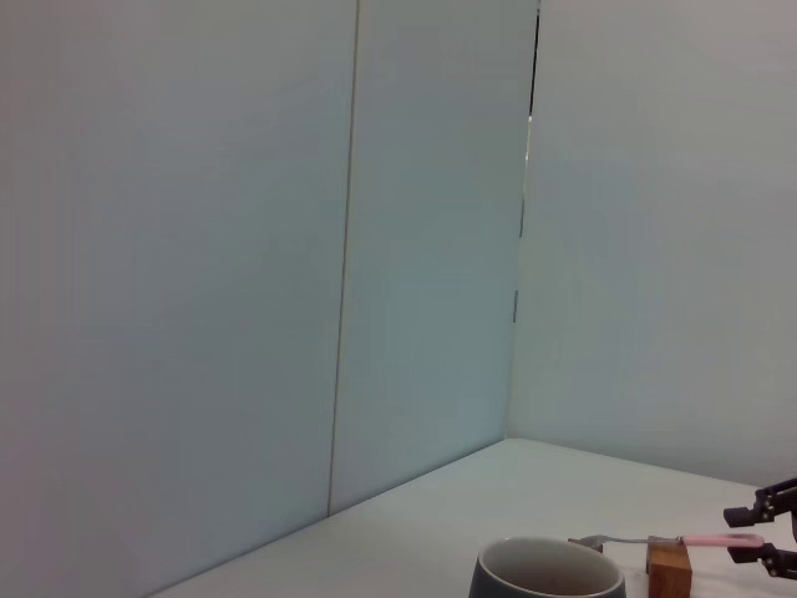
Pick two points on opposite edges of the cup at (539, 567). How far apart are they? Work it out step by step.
True span ≈ 7.9 cm
Endpoints: (476, 567), (617, 567)
Span in the image = 617 − 476 = 141 px
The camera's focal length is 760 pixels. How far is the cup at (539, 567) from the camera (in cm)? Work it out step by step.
Depth = focal length × true span / span in the image = 760 × 7.9 / 141 = 42.6 cm
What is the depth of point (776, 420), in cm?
91.2
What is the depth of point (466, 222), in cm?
90.2
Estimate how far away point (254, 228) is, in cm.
59.8
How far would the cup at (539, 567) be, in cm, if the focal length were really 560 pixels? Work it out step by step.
Depth = focal length × true span / span in the image = 560 × 7.9 / 141 = 31.4 cm
